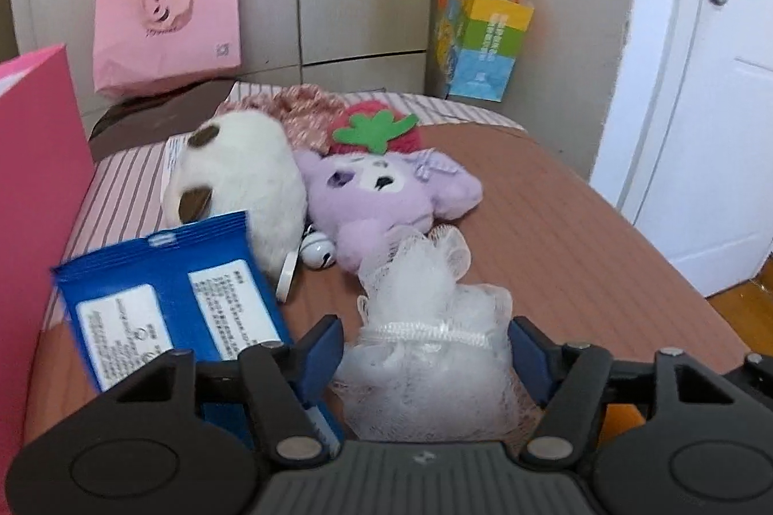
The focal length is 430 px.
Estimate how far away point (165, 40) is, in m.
0.66
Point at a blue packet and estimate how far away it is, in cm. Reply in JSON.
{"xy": [189, 286], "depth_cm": 12.7}
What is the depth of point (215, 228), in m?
0.14
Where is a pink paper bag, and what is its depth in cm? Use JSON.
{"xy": [166, 23], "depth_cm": 65.3}
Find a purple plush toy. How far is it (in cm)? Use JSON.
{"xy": [361, 195], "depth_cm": 20.0}
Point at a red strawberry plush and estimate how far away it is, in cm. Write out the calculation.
Position in the image: (370, 126)
Opposite edges: (329, 127), (417, 127)
Size in pixels = 417 - 329 = 88 px
Real size ≈ 5.8 cm
Depth = focal length × real size / size in pixels = 430 × 5.8 / 88 = 28.3 cm
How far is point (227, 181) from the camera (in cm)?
17.0
